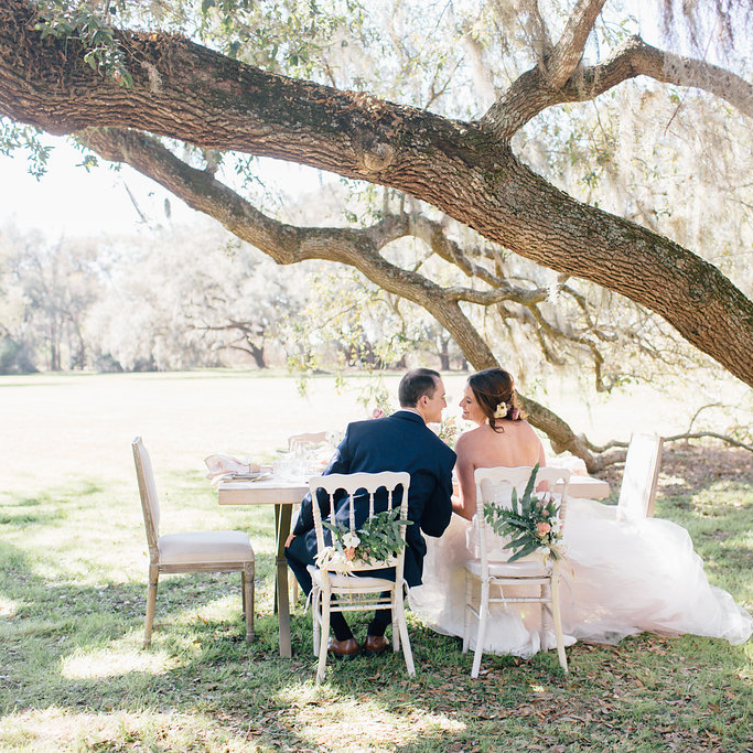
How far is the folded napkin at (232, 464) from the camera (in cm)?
425.4
